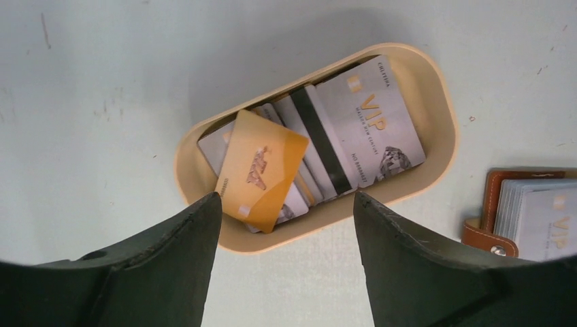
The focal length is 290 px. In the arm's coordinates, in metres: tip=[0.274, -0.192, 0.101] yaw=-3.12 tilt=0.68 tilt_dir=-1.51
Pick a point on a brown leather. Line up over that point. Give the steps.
Brown leather: pixel (477, 238)
Going straight down, the gripper lands at: (290, 171)
Error right in the picture ≈ 0.148 m
Error up in the picture ≈ -0.056 m
Picture right, in the arm's axes = (cos(yaw), sin(yaw)) = (cos(-3.12), sin(-3.12)) = (-1.000, -0.022)
Picture up, in the arm's axes = (-sin(yaw), cos(yaw)) = (0.022, -1.000)
Move = error right * picture right + error up * picture up = 0.148 * (-1.000, -0.022) + (-0.056) * (0.022, -1.000) = (-0.149, 0.053) m
Target = tip + move = (0.274, -0.192) + (-0.149, 0.053) = (0.125, -0.139) m
Length of the move = sqrt((-0.149)^2 + 0.053^2) = 0.158 m
Lined up to begin with (within 0.02 m)? 0.158 >= 0.02, so no
